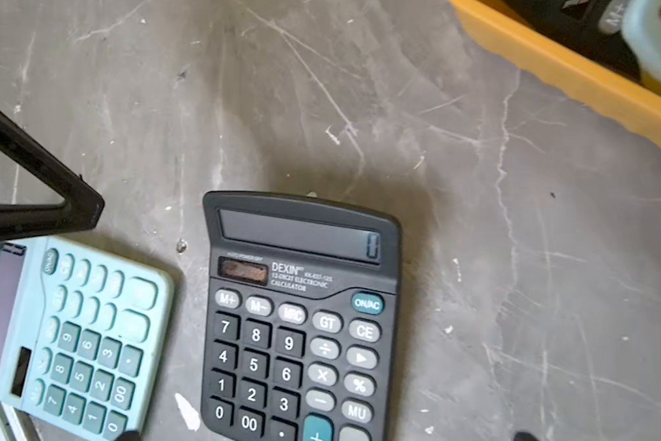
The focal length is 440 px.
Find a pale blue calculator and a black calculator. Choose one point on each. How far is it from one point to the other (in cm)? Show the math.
Pale blue calculator: pixel (68, 309), depth ≈ 31.6 cm
Black calculator: pixel (302, 255), depth ≈ 25.0 cm
Offset in the image plane ≈ 17.7 cm
Depth offset = 31.6 - 25.0 = 6.6 cm
Straight-line distance = √(offset in the image plane² + depth offset²) = √(17.7² + 6.6²) = 18.9 cm
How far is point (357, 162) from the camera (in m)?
0.276
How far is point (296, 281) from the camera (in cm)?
25.4
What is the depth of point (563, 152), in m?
0.236
